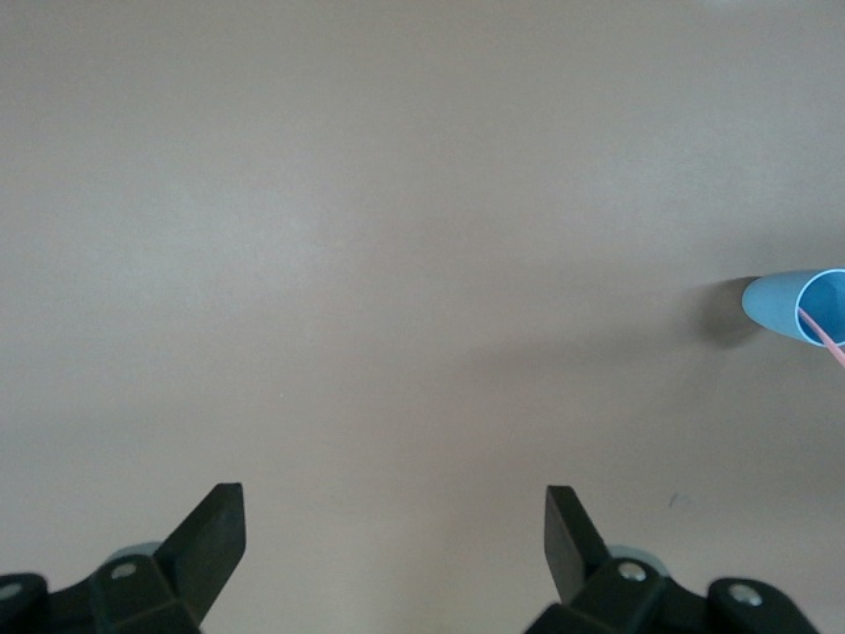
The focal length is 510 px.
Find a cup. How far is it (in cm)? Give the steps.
Pixel: (791, 305)
Opposite edges: (793, 272), (793, 337)
Span in the image = 337 - 272 = 65 px
Physical span ~ 6.9 cm
Distance from the camera = focal length * physical span / span in the image = 510 * 6.9 / 65 = 54.1 cm
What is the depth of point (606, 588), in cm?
10.0
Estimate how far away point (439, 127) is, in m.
0.567
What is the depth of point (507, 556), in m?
0.635
